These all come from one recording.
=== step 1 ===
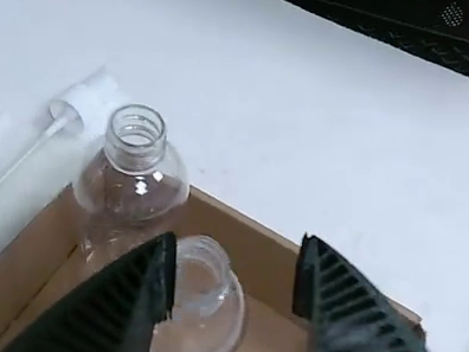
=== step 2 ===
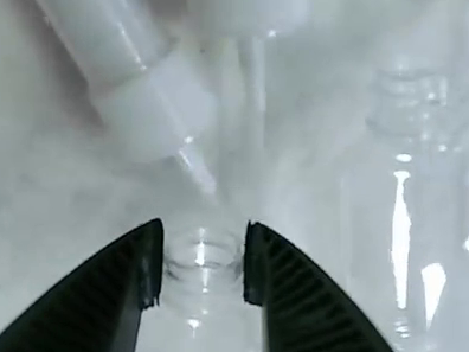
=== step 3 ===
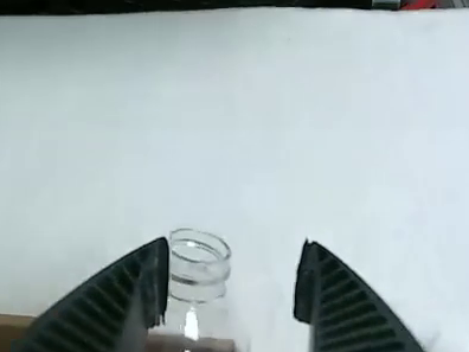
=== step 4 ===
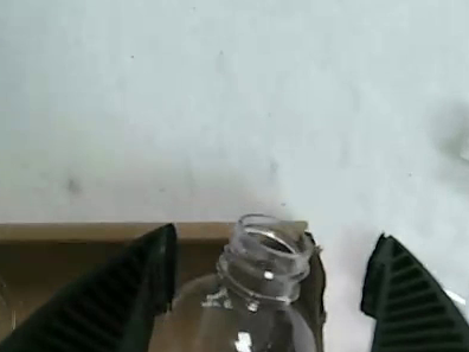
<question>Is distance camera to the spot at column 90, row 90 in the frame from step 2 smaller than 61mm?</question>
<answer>no</answer>
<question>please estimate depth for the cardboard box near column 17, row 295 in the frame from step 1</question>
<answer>228mm.</answer>
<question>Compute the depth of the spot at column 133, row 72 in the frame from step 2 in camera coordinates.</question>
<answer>It's roughly 122mm from the lens.</answer>
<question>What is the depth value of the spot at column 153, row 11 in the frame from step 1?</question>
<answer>Around 398mm.</answer>
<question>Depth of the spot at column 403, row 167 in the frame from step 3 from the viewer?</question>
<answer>Looks like 293mm.</answer>
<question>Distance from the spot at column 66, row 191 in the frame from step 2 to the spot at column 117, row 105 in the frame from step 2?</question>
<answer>I get 31mm.</answer>
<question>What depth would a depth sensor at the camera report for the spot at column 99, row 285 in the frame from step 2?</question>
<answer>I'd estimate 112mm.</answer>
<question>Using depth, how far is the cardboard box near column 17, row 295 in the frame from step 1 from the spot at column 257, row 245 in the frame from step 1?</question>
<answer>Just about 107mm.</answer>
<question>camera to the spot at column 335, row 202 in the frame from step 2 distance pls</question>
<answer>Somewhere near 152mm.</answer>
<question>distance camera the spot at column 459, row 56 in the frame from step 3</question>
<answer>Somewhere near 353mm.</answer>
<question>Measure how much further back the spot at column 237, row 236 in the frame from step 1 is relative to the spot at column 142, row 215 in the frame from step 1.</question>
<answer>63mm behind.</answer>
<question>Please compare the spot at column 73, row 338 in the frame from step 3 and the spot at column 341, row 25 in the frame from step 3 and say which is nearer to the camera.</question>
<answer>The spot at column 73, row 338 in the frame from step 3 is in front.</answer>
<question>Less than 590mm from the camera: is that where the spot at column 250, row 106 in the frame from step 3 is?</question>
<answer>yes</answer>
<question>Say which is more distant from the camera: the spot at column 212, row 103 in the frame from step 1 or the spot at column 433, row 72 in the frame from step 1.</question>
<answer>The more distant is the spot at column 433, row 72 in the frame from step 1.</answer>
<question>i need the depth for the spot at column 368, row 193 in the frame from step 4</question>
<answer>About 191mm.</answer>
